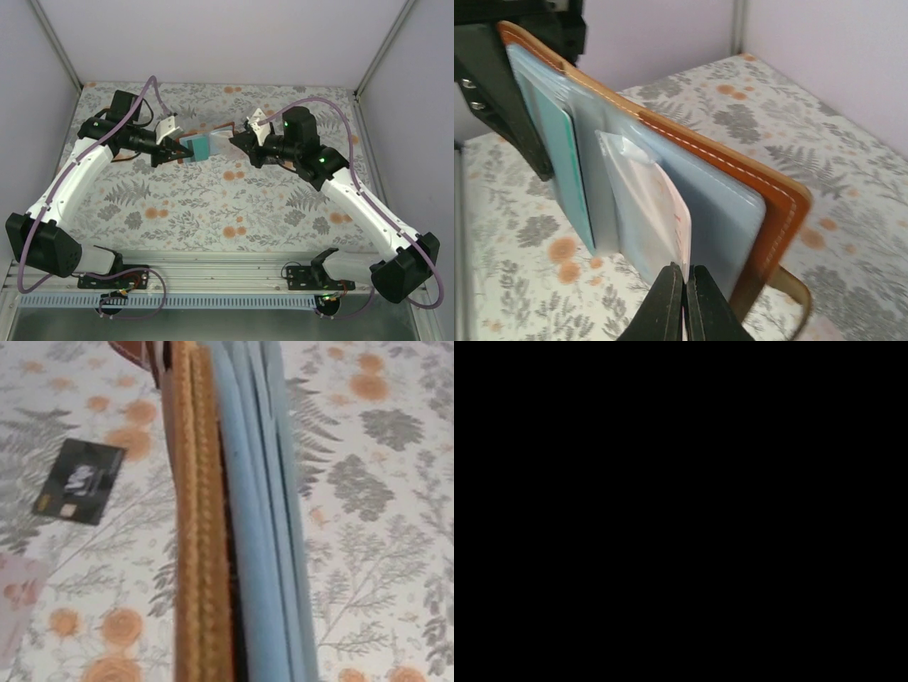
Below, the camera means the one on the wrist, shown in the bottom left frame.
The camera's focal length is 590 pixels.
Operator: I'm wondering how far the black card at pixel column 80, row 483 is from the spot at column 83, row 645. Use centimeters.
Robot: 14.3 cm
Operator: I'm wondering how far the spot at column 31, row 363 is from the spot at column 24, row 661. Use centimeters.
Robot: 30.1 cm
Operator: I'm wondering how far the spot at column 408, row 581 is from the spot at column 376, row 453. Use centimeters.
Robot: 13.7 cm
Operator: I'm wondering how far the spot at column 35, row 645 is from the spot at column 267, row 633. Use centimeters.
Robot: 36.0 cm
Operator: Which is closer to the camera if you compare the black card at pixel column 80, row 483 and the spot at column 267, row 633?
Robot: The spot at column 267, row 633, by the look of it.
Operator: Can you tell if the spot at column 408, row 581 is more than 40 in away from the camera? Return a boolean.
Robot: false
